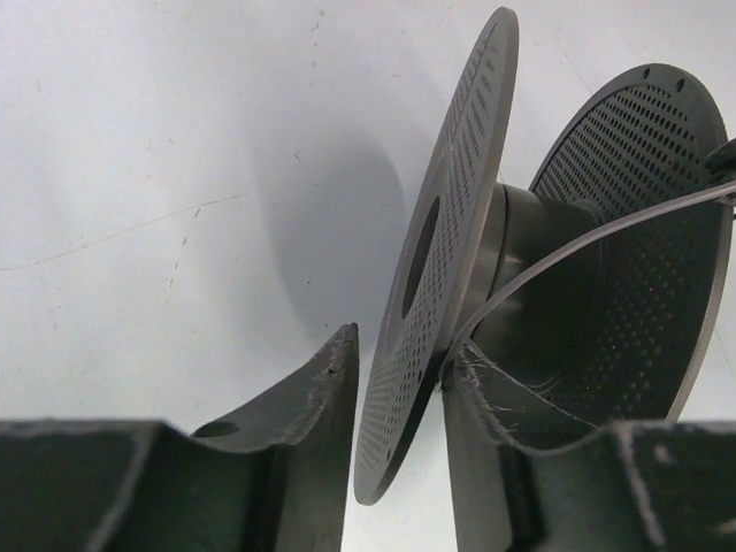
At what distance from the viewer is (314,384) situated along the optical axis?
3.85 inches

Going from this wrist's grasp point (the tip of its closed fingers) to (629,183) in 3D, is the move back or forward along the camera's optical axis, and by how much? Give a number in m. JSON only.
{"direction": "forward", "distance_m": 0.020}

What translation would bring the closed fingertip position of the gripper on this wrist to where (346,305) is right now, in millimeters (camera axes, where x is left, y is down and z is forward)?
(22, -1, 158)

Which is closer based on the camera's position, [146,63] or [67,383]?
[67,383]

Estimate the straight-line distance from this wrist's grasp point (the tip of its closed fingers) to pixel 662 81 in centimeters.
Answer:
12.7

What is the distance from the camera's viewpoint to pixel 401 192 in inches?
12.90

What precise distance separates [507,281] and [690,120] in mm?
77

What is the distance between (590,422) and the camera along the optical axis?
15.8cm

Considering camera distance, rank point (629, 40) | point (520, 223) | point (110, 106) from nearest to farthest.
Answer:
1. point (520, 223)
2. point (110, 106)
3. point (629, 40)

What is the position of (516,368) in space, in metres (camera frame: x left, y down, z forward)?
(-0.058, 0.036, 0.189)

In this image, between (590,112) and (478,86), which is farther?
(590,112)

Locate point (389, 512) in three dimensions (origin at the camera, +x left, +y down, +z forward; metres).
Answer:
(-0.012, 0.136, 0.283)

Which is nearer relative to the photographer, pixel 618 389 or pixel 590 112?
pixel 618 389

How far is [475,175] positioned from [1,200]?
0.301 metres

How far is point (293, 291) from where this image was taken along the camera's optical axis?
1.006ft

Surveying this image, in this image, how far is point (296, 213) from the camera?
318 mm

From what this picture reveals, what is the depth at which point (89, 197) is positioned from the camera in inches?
12.20

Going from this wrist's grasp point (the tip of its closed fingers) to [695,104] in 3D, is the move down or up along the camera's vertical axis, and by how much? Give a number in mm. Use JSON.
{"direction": "up", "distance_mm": 72}

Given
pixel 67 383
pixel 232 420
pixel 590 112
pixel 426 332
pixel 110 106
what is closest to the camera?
pixel 232 420

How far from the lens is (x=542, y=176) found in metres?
0.254

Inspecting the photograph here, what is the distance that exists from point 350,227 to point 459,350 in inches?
8.21

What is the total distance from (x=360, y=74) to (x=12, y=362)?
10.81 inches

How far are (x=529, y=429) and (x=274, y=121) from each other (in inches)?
11.82

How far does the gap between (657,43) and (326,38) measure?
0.857 ft

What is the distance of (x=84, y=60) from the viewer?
1.084 feet

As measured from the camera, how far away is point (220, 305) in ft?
0.988

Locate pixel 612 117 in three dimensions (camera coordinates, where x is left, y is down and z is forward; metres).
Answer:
(-0.097, -0.063, 0.189)
